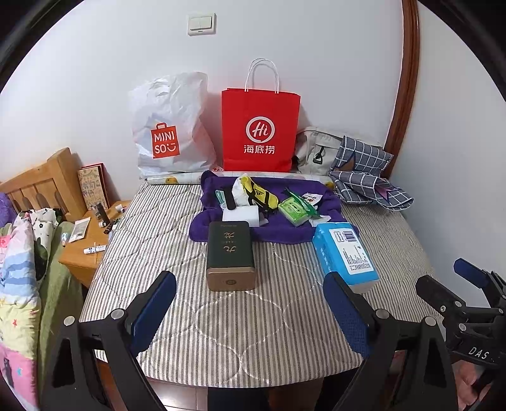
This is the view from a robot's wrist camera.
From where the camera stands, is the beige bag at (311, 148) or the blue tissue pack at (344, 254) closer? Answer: blue tissue pack
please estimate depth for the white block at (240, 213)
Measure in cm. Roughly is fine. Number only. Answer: 43
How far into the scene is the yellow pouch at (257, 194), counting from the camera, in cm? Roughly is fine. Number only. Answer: 48
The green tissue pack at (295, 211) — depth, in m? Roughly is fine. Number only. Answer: 0.45
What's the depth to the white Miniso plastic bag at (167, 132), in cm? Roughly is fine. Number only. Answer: 47
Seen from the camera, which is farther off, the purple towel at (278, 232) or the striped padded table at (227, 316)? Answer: purple towel
